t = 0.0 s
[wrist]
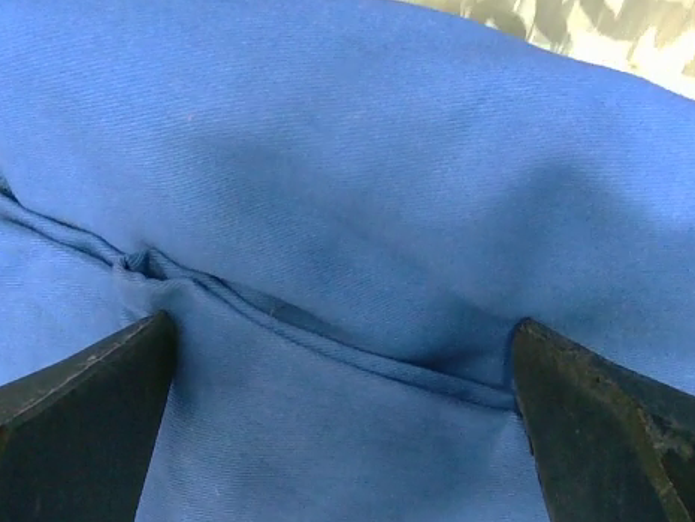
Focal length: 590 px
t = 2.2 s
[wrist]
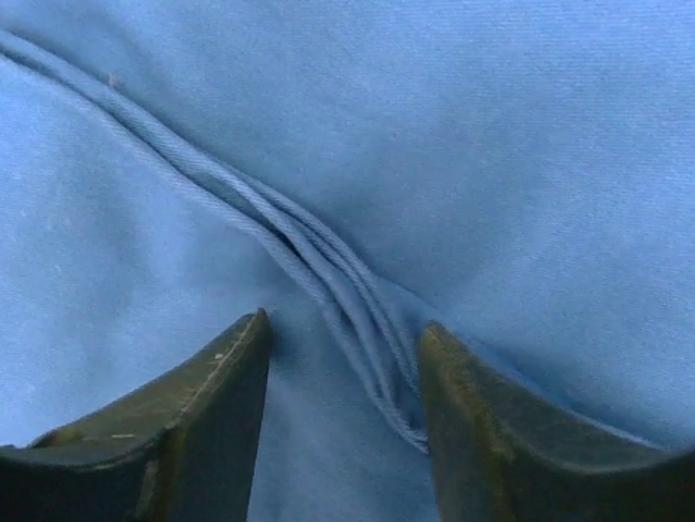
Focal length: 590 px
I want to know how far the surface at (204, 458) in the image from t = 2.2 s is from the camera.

Roughly 8.9 centimetres.

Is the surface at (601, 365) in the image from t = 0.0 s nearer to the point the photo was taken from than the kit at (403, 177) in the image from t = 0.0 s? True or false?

True.

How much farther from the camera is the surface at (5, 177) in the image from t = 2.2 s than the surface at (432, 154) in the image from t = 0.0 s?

3.2 centimetres.

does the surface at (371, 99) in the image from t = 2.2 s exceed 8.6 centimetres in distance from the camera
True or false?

True.

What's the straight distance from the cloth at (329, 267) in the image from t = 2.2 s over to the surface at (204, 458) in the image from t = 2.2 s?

Roughly 6.4 centimetres.

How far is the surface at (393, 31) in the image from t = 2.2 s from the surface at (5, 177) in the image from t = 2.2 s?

Roughly 11.2 centimetres.

